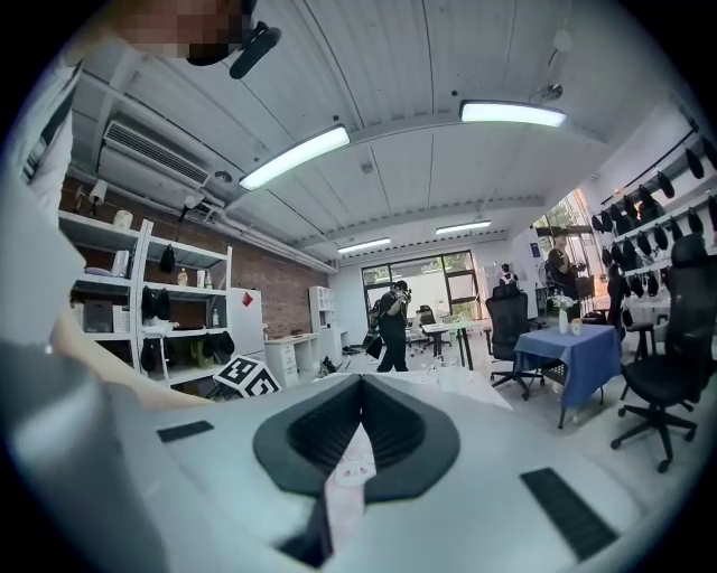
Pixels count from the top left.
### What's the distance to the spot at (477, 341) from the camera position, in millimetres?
3451 mm

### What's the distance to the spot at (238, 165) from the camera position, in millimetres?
1485 mm

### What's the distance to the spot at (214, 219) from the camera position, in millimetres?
1852 mm

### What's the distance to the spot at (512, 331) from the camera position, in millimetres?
1542 mm

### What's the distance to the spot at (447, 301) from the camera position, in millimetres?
4477 mm

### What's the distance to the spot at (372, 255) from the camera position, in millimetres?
5021 mm

